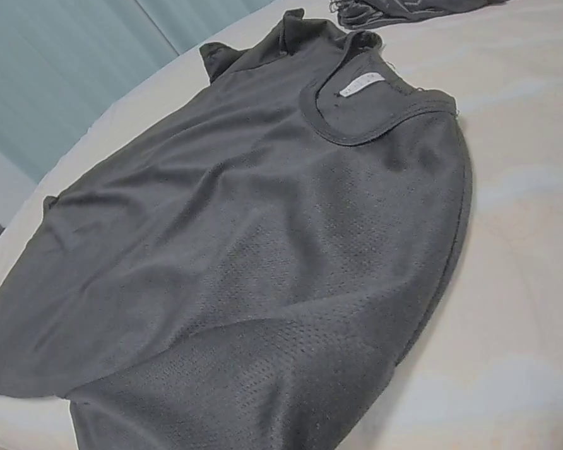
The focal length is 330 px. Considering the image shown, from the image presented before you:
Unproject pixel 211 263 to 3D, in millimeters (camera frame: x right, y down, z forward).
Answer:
(-37, 19, 168)

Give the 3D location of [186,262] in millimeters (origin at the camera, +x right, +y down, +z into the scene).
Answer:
(-54, 20, 183)

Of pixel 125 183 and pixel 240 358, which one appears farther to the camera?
pixel 125 183

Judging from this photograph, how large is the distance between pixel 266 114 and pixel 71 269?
229mm

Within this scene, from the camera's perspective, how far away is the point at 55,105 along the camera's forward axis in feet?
6.043

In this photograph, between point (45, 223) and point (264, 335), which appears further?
point (45, 223)

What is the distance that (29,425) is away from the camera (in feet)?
0.621

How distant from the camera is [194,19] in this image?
1.513 meters

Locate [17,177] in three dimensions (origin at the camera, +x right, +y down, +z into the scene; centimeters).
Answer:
(-201.9, -49.6, 217.6)

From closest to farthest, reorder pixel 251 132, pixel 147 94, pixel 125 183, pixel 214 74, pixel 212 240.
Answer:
pixel 212 240, pixel 251 132, pixel 125 183, pixel 214 74, pixel 147 94

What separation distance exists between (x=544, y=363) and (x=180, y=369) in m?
0.127

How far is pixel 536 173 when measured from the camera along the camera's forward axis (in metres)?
0.119

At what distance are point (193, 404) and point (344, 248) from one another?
85 millimetres

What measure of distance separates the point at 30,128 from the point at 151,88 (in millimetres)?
1676

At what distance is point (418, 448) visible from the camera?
3.02 inches

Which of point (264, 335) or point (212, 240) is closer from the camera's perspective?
point (264, 335)

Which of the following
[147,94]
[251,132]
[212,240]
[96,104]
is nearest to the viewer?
[212,240]

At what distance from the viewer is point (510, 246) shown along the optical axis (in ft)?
0.336

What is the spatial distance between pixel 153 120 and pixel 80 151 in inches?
22.29

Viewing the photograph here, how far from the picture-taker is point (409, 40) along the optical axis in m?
0.283

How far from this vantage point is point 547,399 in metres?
0.066

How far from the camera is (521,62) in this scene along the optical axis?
0.184m

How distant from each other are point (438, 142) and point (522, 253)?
0.071 m
